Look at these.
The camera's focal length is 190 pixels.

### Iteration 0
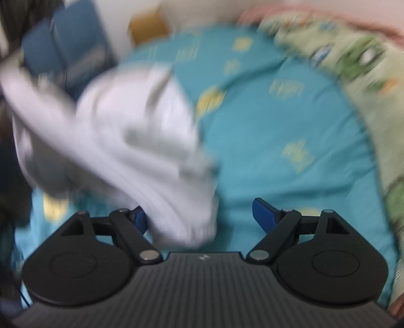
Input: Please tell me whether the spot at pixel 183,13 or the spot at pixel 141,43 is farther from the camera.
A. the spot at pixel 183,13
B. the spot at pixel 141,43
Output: B

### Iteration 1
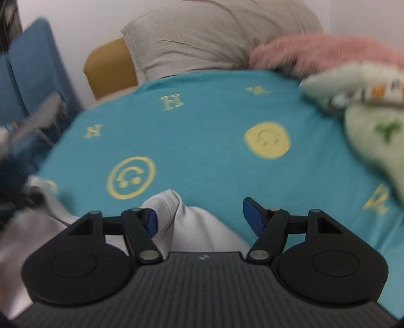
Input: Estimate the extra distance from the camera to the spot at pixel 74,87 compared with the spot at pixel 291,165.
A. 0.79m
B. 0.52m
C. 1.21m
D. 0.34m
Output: B
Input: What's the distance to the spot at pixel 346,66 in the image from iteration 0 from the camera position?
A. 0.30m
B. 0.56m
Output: A
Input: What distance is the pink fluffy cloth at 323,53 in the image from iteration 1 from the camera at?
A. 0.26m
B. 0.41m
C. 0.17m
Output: A

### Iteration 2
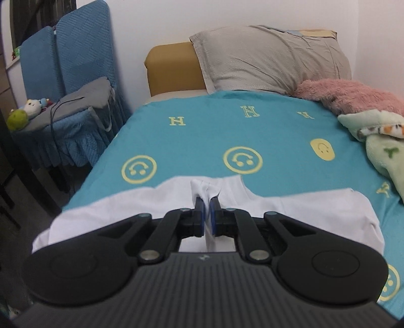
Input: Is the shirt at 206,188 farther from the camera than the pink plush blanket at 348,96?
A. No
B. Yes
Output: A
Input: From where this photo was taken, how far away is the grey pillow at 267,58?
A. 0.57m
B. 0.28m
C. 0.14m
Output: A
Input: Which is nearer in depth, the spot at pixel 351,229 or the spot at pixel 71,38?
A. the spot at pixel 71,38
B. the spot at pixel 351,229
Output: B

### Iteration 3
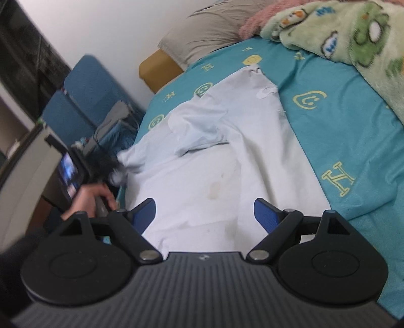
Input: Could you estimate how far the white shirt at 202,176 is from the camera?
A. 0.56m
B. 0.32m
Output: B

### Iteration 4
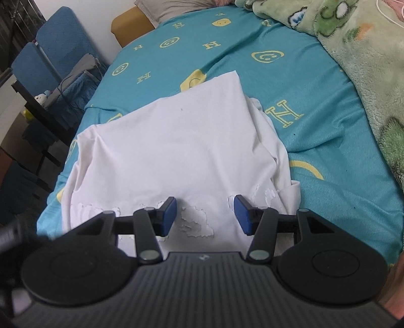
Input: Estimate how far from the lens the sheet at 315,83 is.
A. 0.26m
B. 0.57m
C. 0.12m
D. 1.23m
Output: A
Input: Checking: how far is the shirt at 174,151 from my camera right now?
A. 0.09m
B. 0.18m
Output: B
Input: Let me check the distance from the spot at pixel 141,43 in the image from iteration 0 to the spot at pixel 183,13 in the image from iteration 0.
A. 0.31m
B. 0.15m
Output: A
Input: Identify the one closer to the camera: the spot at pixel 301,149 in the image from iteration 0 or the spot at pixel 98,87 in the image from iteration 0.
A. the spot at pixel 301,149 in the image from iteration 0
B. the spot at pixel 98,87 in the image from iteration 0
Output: A
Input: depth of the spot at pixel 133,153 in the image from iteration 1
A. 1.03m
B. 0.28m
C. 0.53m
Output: B
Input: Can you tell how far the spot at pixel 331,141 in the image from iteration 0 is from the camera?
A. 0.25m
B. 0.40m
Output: A
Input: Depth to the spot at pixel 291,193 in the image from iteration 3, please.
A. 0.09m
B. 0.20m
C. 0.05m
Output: B
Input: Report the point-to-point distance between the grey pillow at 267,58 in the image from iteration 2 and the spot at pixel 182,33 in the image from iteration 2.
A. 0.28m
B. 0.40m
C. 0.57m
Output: B
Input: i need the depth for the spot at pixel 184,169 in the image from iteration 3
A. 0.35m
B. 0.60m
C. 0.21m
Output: A
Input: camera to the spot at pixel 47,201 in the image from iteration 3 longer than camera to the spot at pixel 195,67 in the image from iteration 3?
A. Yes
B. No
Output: A
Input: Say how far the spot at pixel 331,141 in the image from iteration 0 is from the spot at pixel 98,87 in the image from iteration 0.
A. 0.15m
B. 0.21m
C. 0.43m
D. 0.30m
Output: C
